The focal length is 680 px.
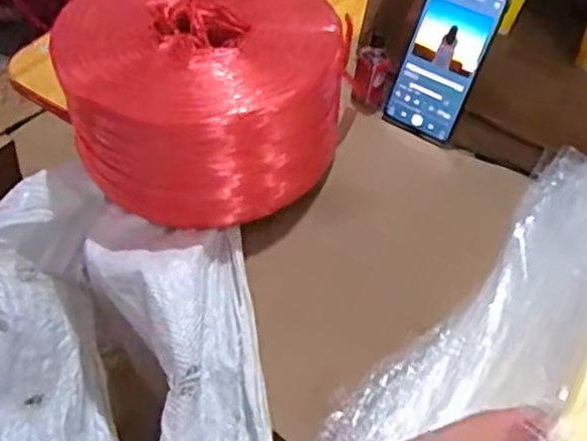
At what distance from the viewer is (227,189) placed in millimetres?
593

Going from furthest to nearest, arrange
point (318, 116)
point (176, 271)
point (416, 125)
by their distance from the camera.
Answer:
point (416, 125), point (318, 116), point (176, 271)

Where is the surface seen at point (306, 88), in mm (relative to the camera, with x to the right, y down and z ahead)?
(10, -111, 559)

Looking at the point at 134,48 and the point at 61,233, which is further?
the point at 61,233

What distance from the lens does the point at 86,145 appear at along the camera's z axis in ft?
1.917

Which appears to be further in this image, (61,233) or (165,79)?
(61,233)

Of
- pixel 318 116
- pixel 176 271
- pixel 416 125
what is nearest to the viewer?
pixel 176 271

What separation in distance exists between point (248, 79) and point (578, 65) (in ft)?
1.400

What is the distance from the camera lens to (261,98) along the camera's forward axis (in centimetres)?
53.5

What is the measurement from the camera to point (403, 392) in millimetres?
506

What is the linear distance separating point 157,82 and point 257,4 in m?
0.146

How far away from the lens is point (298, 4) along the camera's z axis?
0.640 m

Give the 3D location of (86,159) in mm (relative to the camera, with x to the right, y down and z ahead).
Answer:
(-188, -56, 599)

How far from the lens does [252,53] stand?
58.0 cm

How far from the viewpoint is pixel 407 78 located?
68.8 cm

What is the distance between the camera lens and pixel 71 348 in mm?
637

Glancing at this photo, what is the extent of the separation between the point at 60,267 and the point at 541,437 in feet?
1.509

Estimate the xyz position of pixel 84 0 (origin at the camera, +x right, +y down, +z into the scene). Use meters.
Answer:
(-0.203, -0.214, 0.623)

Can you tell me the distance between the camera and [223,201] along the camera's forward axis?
1.963 ft

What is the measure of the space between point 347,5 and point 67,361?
568 mm

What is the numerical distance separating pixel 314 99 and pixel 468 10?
18.4cm

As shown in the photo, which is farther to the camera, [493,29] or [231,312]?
[493,29]

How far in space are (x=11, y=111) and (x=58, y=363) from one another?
25.81 inches
